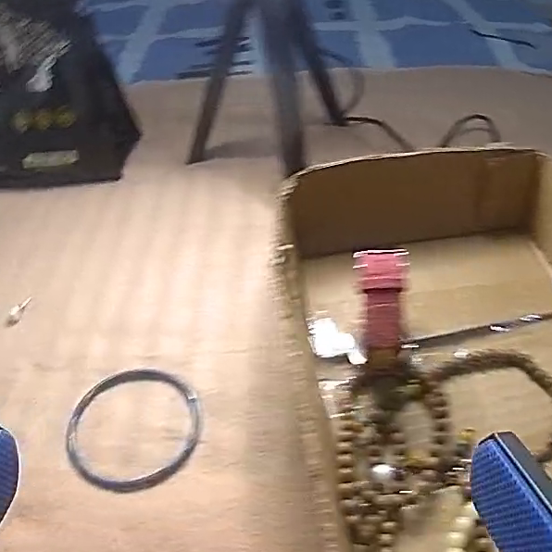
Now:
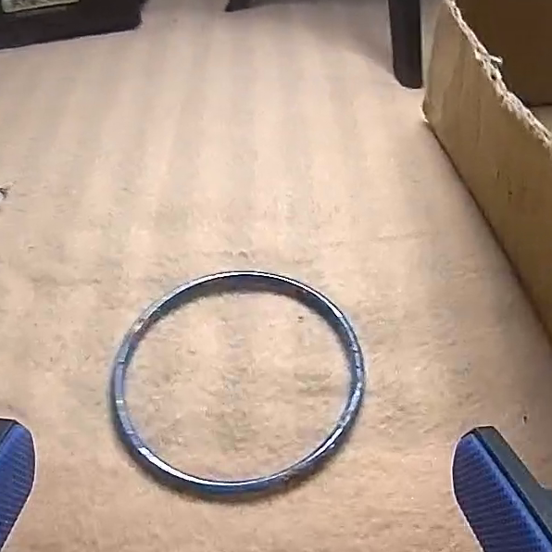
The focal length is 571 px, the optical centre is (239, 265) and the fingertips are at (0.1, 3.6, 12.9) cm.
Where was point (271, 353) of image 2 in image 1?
[154, 416]
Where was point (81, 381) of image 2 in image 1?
[55, 423]
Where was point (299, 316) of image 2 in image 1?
[173, 396]
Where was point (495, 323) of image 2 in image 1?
[289, 407]
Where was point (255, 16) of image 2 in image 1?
[203, 169]
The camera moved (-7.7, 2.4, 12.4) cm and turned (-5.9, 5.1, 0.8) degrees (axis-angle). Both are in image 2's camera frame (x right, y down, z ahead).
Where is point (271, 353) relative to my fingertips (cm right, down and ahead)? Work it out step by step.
In image 1: (154, 416)
Lens distortion: small
Without the rotation = (154, 416) rotated by (5.9, -5.1, -0.8) degrees = (105, 358)
Disparity in x = 105 - 271 = -166 px
Pixels from centre = 105 - 239 = -134 px
Depth = (focal length × move right - pixels from centre × move ahead) / disparity = (571 × (-7.7) - (-134) × 12.4) / (-166) = (-4396.7 - (-1661.6)) / (-166) = -2735.1 / (-166) = 16.5 cm
Right of the camera = (x - centre x) × depth / focal length = (271 - 239) × 16.5 / 571 = 0.9 cm
Down from the camera = (y - centre y) × depth / focal length = (353 - 265) × 16.5 / 571 = 2.5 cm
Offset = (right, down, depth) - fingertips = (0.9, 2.5, 16.5) - (0.1, 3.6, 12.9) = (0.8, -1.1, 3.6) cm
Between the fingers? no
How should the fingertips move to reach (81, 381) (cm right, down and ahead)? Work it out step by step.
In image 1: (55, 423)
Lens distortion: too large to triangulate
Depth ≈ 15.8 cm
Right of the camera ≈ -4.5 cm
Down from the camera ≈ 3.3 cm
Offset = (right, down, depth) - fingertips = (-4.5, 3.3, 15.8) - (0.1, 3.6, 12.9) = (-4.6, -0.3, 2.9) cm
Between the fingers? no
